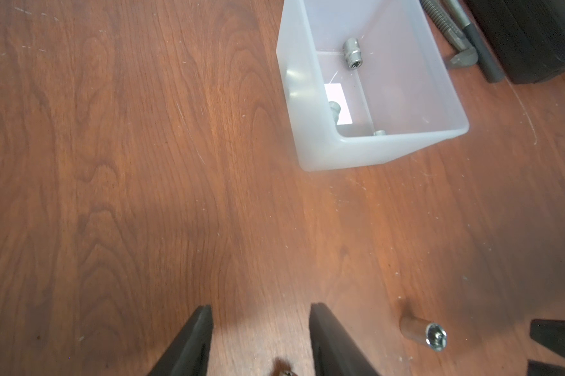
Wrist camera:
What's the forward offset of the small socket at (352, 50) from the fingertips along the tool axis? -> Approx. 0.206 m
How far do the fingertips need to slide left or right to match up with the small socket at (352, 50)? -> 0.095 m right
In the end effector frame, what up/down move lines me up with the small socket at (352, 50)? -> 0.106 m up
